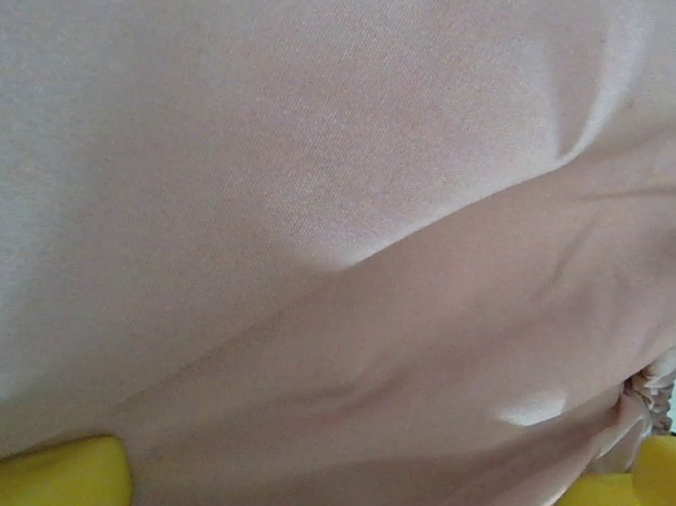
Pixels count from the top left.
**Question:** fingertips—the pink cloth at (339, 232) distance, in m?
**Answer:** 0.045 meters in a straight line.

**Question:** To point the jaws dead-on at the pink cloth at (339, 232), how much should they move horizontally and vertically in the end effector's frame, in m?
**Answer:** Move 0.008 meters to the left and 0.034 meters up.

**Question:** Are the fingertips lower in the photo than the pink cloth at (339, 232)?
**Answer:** Yes.

